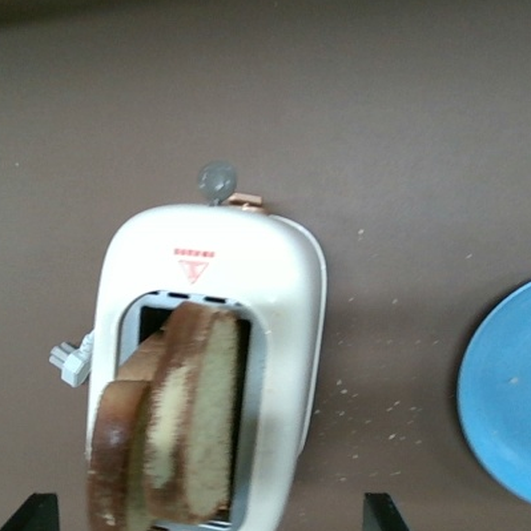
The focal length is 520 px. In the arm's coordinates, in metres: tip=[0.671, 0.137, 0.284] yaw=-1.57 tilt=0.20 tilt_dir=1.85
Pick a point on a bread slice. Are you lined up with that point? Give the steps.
Bread slice: pixel (192, 409)
Where the gripper would land: (271, 386)
Gap right in the picture ≈ -0.023 m
Gap up in the picture ≈ 0.013 m (as if seen from straight overhead; perspective puts the point's pixel below the landing spot)
Picture right, in the arm's axes = (cos(yaw), sin(yaw)) = (cos(-1.57), sin(-1.57)) = (0.001, -1.000)
Picture up, in the arm's axes = (-sin(yaw), cos(yaw)) = (1.000, 0.001)
Move = gap right × picture right + gap up × picture up = -0.023 × (0.001, -1.000) + 0.013 × (1.000, 0.001) = (0.013, 0.023) m
New position = tip + move = (0.671, 0.137) + (0.013, 0.023) = (0.684, 0.160) m
Distance to move = √(0.013² + 0.023²) = 0.026 m
Lined up (within 0.02 m)? 0.026 ≥ 0.02, so no
